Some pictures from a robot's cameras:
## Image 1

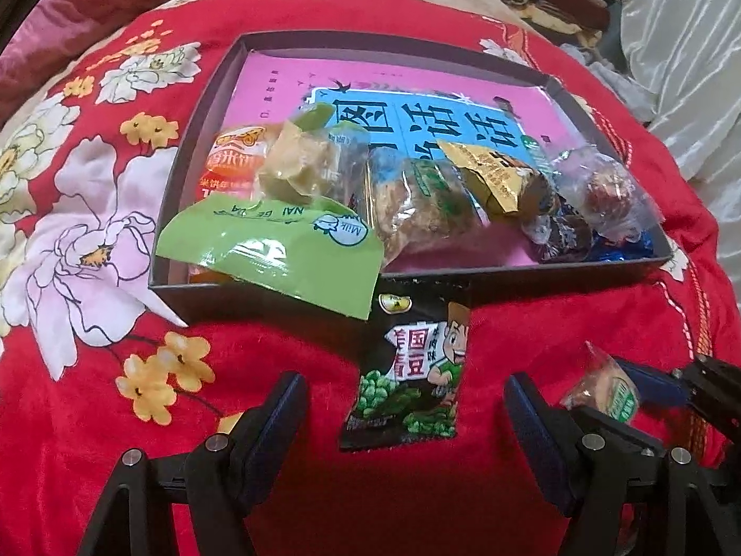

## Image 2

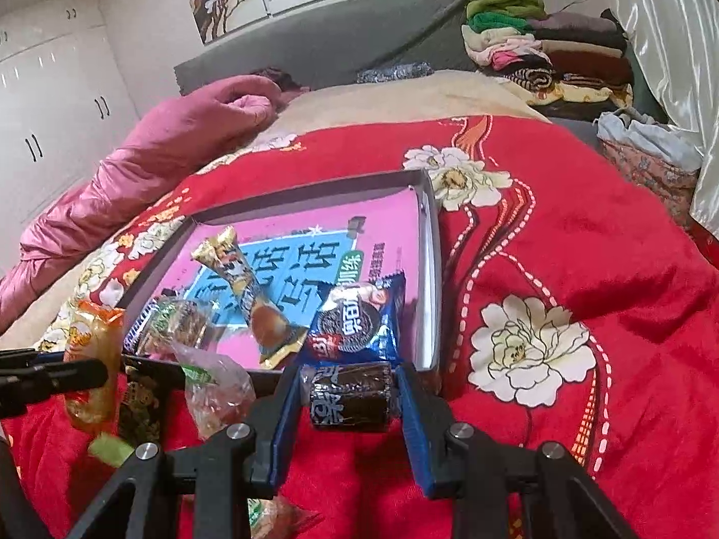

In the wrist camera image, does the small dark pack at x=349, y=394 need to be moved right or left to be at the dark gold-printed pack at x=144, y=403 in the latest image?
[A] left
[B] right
A
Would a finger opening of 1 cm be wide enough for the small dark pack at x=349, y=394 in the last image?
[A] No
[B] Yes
A
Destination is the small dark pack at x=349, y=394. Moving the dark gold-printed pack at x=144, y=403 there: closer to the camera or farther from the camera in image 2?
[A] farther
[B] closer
B
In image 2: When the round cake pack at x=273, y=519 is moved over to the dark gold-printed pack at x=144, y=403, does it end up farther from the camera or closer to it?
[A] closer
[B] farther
B
